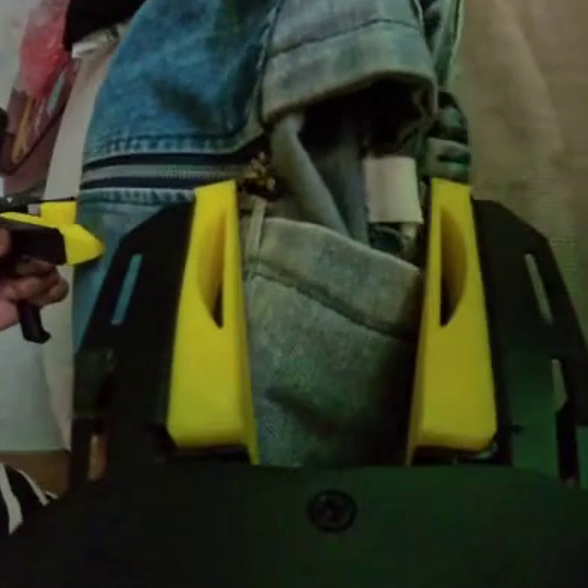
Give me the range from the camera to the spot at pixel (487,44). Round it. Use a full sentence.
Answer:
The distance from the camera to the spot at pixel (487,44) is 18 centimeters.
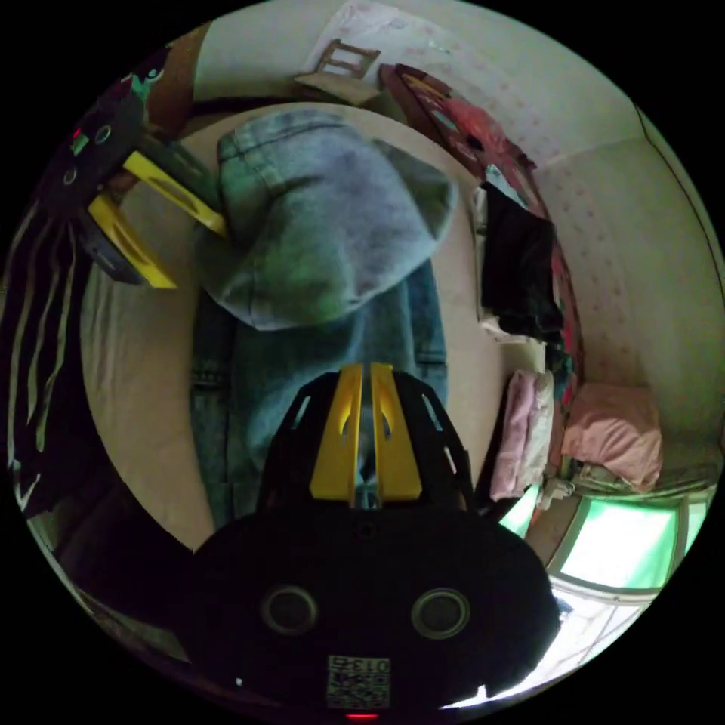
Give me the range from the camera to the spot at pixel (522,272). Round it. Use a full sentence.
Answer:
The distance from the camera to the spot at pixel (522,272) is 35 centimeters.
